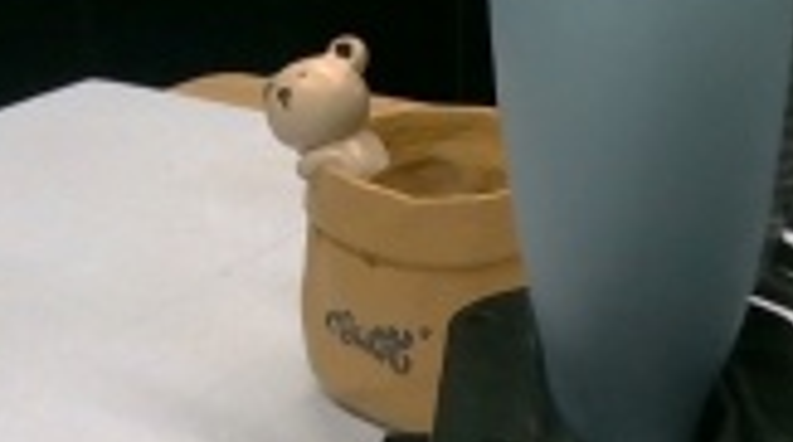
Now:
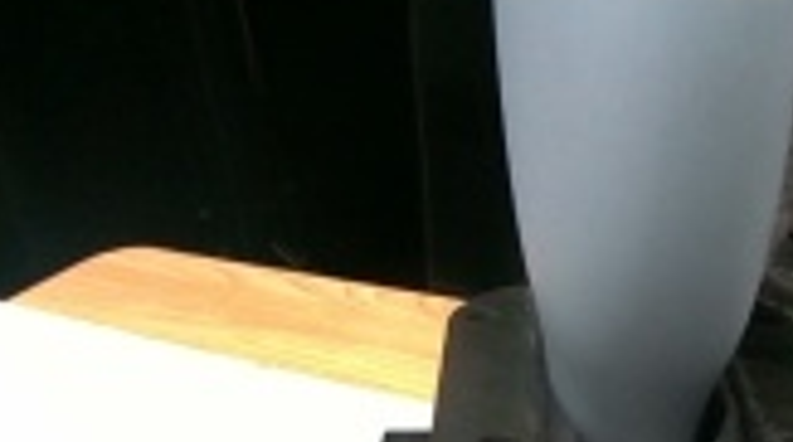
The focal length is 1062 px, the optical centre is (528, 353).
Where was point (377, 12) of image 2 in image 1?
out of view
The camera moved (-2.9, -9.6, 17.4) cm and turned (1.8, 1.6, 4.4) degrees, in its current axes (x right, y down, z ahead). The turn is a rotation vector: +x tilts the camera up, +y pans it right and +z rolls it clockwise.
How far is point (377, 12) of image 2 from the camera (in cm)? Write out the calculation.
In image 1: out of view, so can't triangulate
Estimated depth ~ 120.5 cm
